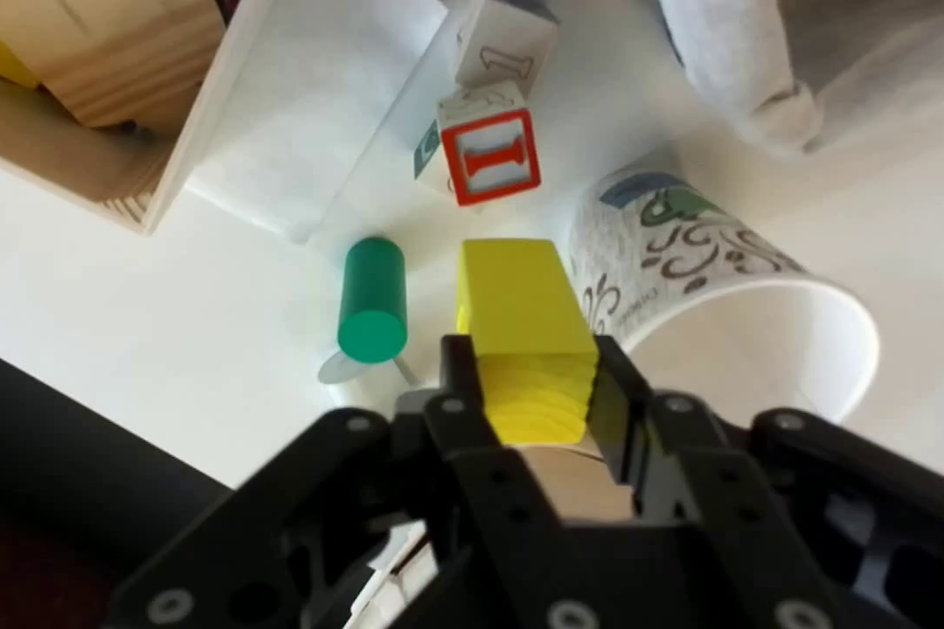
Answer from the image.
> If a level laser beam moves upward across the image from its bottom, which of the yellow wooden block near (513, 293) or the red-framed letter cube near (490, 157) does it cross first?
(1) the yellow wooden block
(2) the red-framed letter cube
(1) the yellow wooden block
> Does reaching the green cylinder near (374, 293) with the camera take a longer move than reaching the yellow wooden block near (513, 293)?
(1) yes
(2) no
(1) yes
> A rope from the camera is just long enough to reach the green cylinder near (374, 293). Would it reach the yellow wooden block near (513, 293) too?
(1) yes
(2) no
(1) yes
